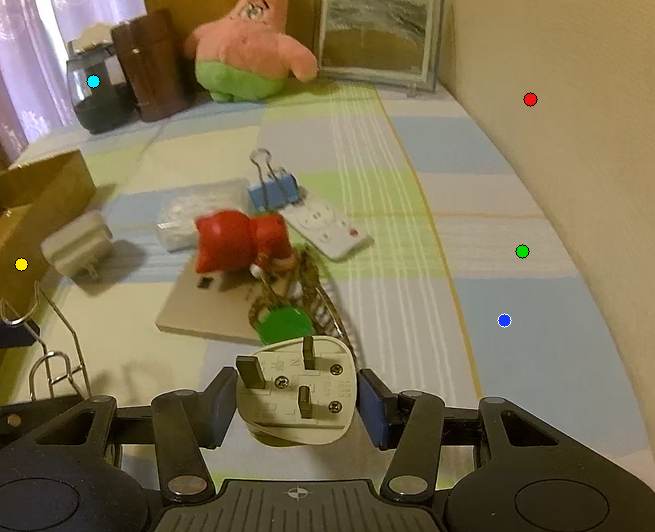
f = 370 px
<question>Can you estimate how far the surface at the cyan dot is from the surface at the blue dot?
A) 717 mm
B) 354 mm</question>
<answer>A)</answer>
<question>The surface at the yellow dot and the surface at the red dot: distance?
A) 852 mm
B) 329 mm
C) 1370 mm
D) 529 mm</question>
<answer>D)</answer>
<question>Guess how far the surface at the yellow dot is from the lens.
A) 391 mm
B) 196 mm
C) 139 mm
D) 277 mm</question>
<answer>D)</answer>
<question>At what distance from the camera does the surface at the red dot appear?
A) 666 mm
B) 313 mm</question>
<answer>B)</answer>
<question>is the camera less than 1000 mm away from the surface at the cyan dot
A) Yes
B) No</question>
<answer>A)</answer>
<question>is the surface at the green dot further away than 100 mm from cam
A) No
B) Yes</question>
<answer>B)</answer>
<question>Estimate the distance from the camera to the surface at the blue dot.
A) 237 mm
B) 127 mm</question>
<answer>A)</answer>
